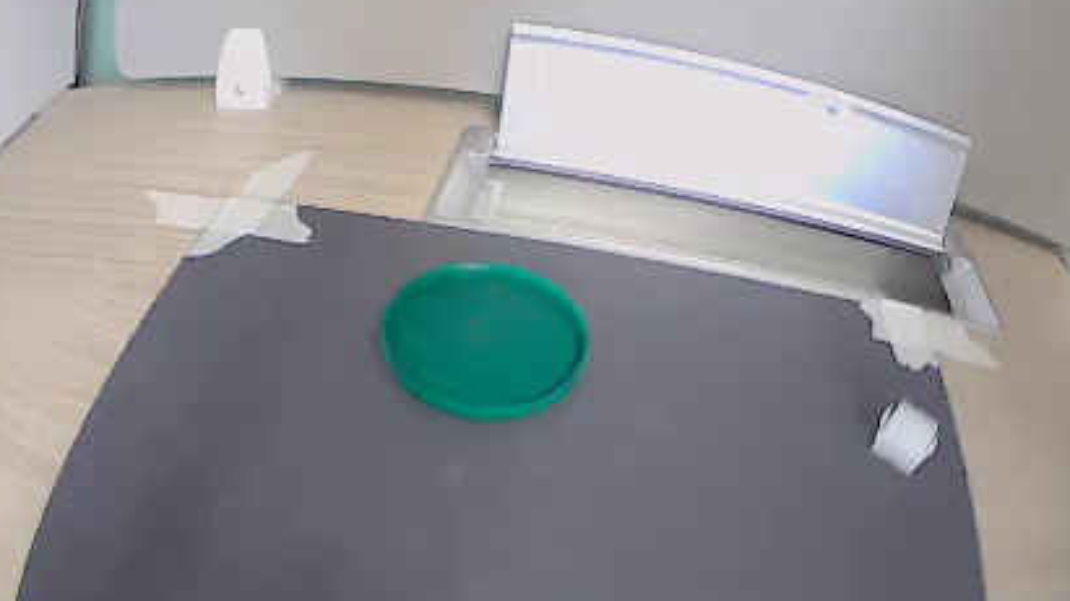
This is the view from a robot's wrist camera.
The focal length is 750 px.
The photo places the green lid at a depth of 31.3 cm.
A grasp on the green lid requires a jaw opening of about 8.6 cm.
